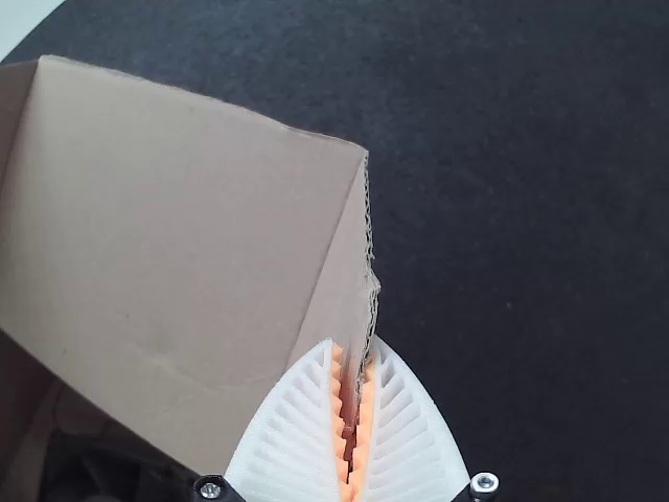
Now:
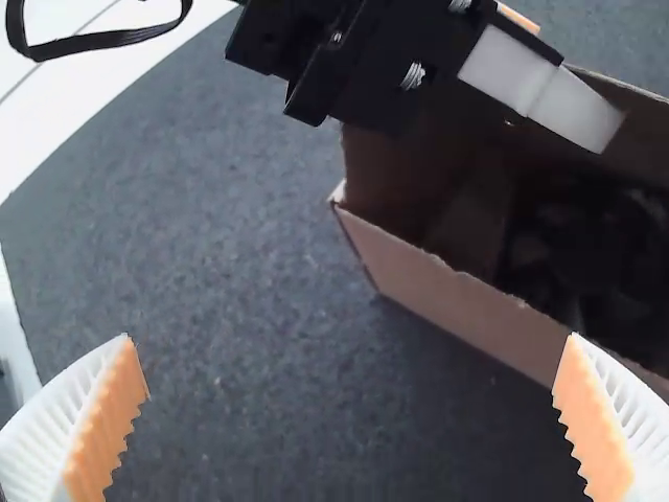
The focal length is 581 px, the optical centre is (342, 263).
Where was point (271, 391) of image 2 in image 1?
out of view
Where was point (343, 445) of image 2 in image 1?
out of view
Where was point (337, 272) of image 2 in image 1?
out of view
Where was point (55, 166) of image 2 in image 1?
out of view
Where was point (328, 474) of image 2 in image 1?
out of view
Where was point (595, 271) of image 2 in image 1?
out of view
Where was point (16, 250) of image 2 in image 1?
out of view
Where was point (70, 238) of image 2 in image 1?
out of view
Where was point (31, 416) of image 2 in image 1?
on the gripper
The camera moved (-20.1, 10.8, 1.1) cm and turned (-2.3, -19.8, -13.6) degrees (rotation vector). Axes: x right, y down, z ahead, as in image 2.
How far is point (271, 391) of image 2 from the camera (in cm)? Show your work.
Match in image 1: out of view, so can't triangulate
Estimated depth ≈ 31.1 cm
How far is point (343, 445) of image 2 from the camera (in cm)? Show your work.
Match in image 1: out of view, so can't triangulate
Estimated depth ≈ 28.6 cm
